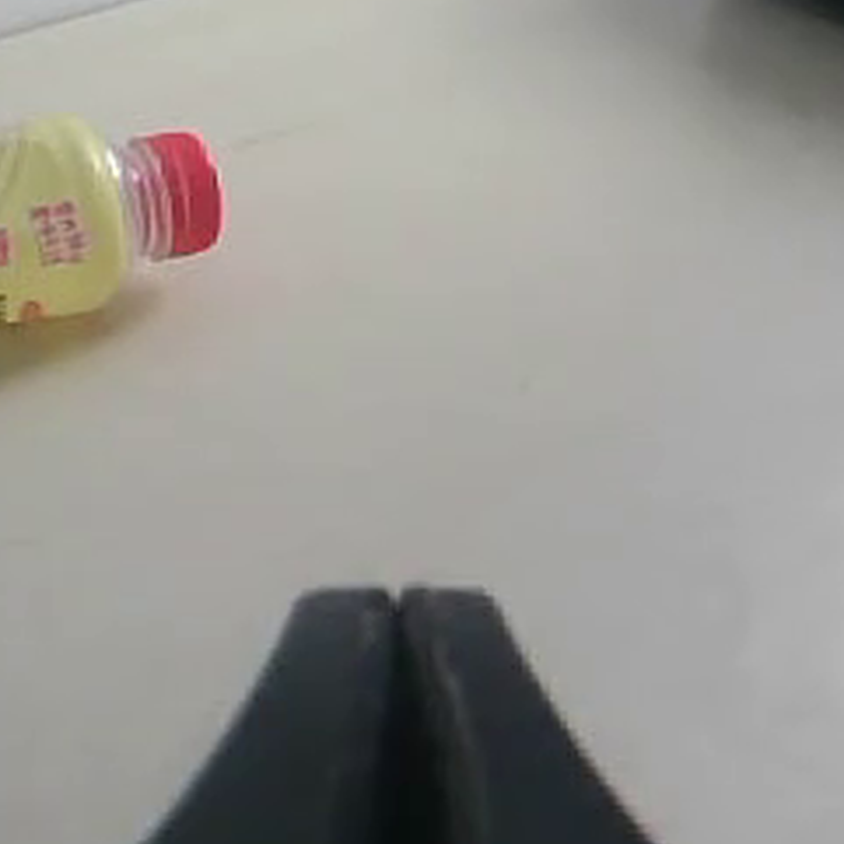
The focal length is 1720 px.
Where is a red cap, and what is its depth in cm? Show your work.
Position in the image: (194, 180)
Endpoints: (176, 133), (201, 250)
Apparent span = √((201 - 176)² + (250 - 133)²) = 120 px
Actual span ≈ 3.8 cm
Distance = focal length · actual span / apparent span = 1720 · 3.8 / 120 = 54.5 cm
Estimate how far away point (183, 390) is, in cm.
51.6
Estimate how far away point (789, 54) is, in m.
0.762
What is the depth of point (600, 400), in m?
0.524
